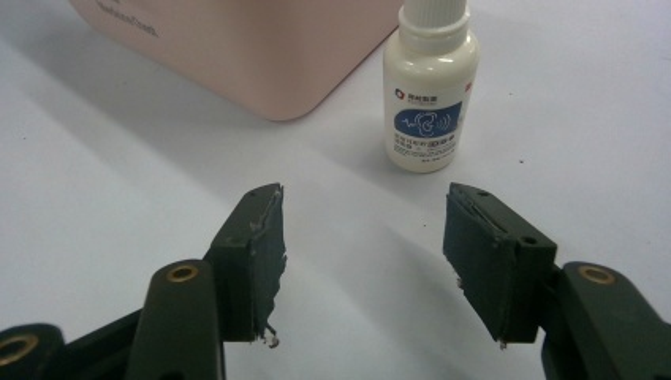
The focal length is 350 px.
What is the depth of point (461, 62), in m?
0.10
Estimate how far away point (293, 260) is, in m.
0.13
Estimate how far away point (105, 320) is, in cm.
12.6
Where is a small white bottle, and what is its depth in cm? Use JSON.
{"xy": [432, 49], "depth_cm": 10.0}
